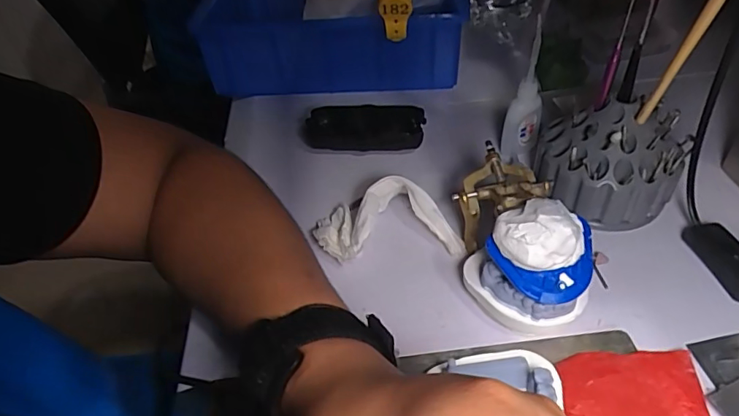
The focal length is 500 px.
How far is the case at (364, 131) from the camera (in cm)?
49.1
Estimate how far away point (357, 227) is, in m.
0.368
